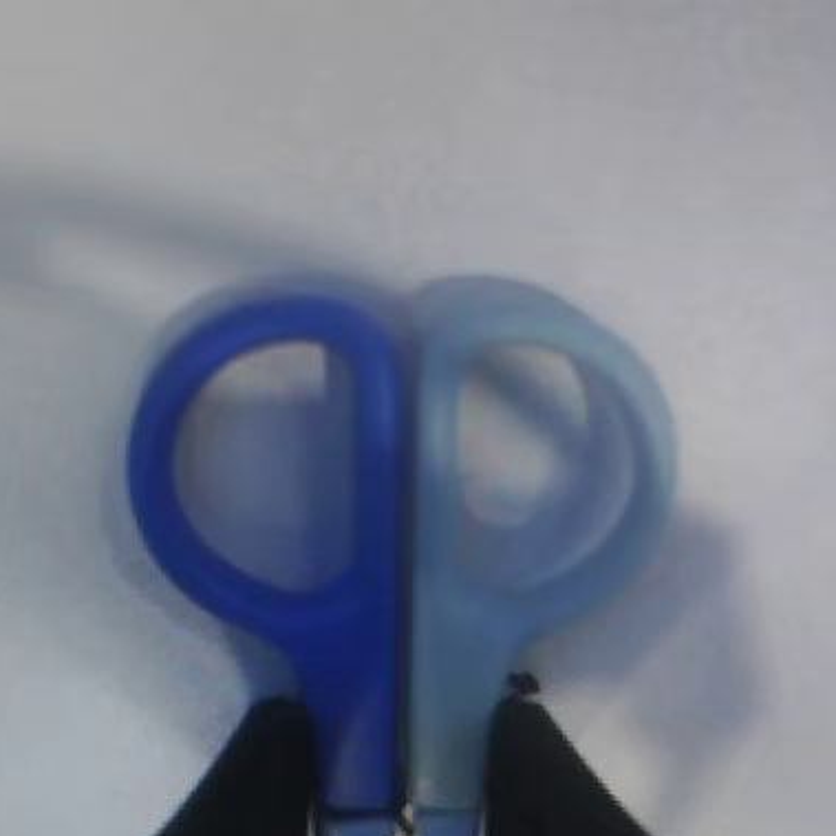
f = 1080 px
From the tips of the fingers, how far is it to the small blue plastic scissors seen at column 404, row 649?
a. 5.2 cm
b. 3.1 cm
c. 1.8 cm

c

